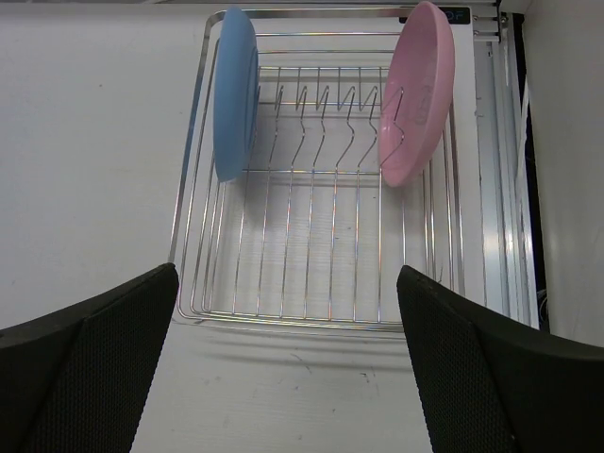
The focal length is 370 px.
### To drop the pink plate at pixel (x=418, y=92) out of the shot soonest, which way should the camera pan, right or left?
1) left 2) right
1) left

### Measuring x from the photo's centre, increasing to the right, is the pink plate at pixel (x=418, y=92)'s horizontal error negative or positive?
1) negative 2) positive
2) positive

